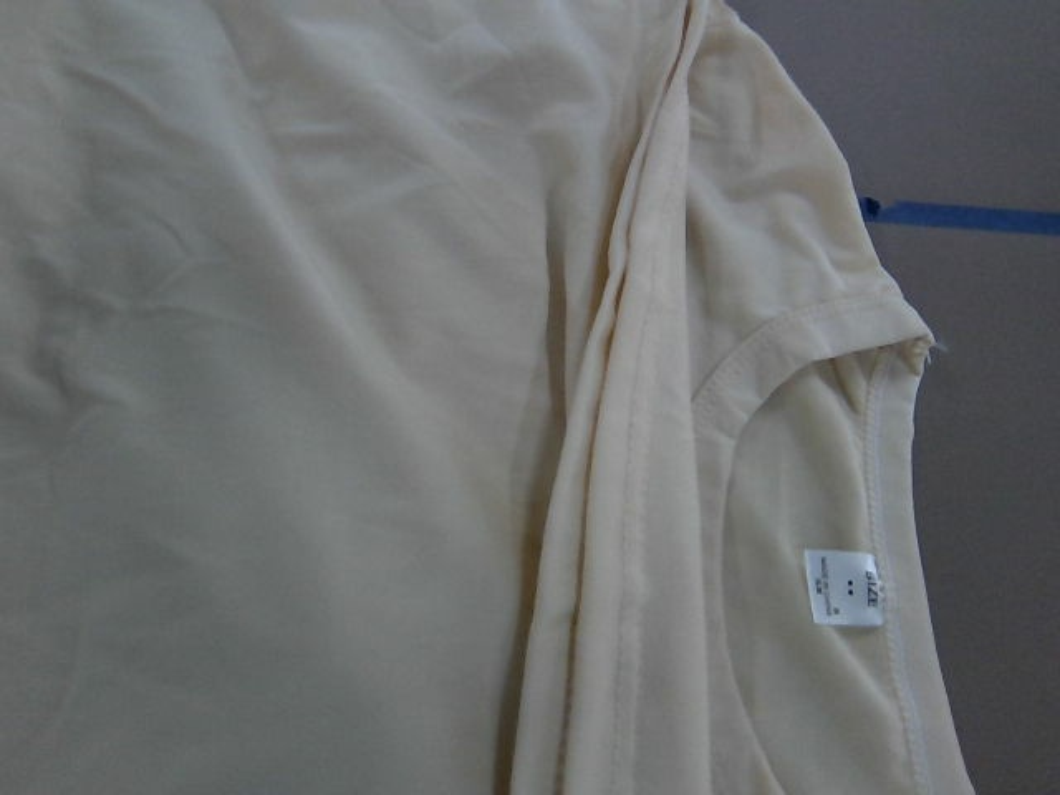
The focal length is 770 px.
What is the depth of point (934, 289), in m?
0.27
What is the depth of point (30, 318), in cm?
21.2
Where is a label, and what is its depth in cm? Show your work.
Pixel: (840, 578)
Opposite edges: (843, 552), (843, 625)
Size in pixels = 625 - 552 = 73 px
Real size ~ 2.0 cm
Distance from the camera = focal length * real size / size in pixels = 770 * 2.0 / 73 = 21.1 cm
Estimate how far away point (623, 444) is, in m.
0.22
